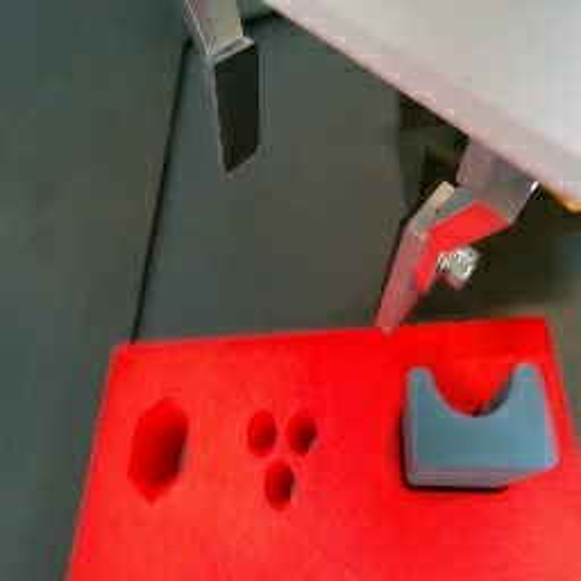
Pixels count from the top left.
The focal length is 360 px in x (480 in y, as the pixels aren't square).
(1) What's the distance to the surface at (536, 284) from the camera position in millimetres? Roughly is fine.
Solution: 212 mm
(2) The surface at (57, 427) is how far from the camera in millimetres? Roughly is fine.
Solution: 225 mm
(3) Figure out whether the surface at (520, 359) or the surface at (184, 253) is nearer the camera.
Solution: the surface at (520, 359)
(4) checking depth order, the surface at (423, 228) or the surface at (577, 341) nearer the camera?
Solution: the surface at (423, 228)
